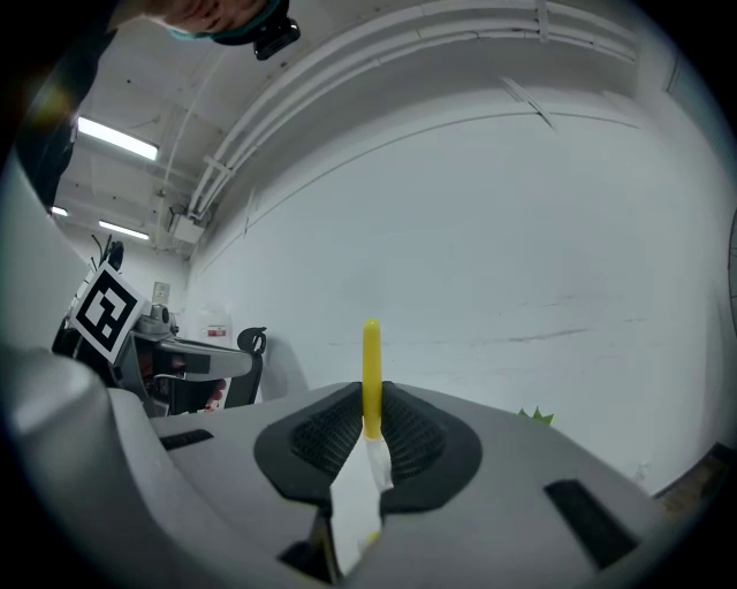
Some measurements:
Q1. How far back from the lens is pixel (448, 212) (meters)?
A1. roughly 0.648 m

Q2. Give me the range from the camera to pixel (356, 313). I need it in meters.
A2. roughly 0.772 m

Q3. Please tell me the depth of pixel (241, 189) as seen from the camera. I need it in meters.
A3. roughly 2.123 m

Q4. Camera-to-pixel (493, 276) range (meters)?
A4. roughly 0.539 m

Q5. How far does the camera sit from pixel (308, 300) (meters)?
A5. roughly 0.933 m

